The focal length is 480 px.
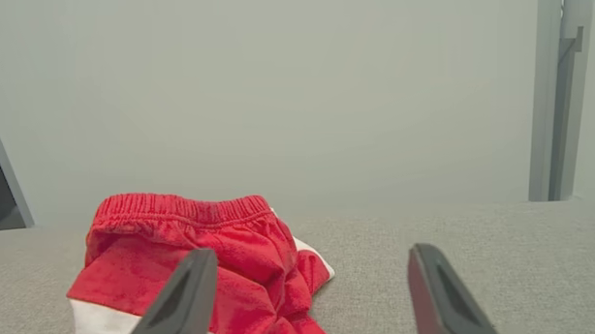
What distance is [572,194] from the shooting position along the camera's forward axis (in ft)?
2.395

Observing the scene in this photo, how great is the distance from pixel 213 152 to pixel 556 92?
538 mm

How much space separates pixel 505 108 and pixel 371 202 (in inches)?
9.78

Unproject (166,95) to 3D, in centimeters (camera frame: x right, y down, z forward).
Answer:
(-21.6, -11.6, 80.8)

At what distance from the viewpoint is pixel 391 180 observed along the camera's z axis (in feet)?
2.549

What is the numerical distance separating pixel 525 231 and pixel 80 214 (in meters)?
0.793

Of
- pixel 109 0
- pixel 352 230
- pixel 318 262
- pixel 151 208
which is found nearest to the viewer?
pixel 151 208

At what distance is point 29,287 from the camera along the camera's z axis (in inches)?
16.80

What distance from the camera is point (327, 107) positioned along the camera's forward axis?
2.498ft

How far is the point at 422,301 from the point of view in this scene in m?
0.091

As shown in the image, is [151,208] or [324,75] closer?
[151,208]

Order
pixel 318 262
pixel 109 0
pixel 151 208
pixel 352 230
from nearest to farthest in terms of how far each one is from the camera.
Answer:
pixel 151 208 → pixel 318 262 → pixel 352 230 → pixel 109 0

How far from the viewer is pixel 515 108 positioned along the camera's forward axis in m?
0.708

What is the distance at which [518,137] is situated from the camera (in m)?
0.720

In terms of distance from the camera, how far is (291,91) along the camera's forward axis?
76.5cm

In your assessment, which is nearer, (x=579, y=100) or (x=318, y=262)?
(x=318, y=262)

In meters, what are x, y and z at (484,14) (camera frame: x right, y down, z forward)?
(0.257, -0.210, 0.681)

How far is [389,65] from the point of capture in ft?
2.379

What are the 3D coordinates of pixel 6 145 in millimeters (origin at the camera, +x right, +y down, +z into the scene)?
(-541, -38, 902)

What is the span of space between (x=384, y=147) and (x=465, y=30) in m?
0.202

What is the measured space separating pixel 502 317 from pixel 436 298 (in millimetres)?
244

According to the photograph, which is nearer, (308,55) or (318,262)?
(318,262)

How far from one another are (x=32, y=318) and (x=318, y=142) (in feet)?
1.649
